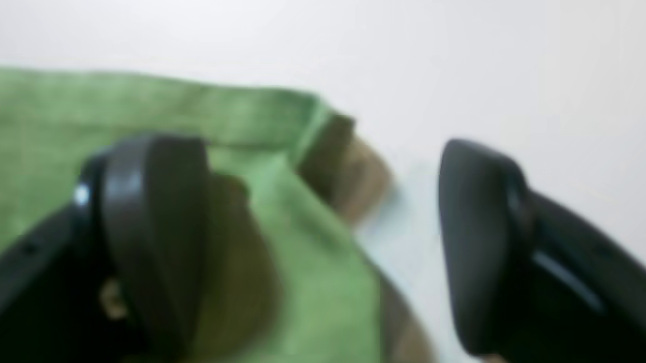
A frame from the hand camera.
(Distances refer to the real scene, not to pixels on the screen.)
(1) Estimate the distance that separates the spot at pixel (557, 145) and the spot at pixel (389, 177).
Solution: Somewhere around 4.0 centimeters.
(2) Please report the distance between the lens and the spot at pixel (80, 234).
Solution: I'd estimate 8.0 centimeters.
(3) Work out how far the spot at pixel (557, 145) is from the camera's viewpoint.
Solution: I'd estimate 12.2 centimeters.
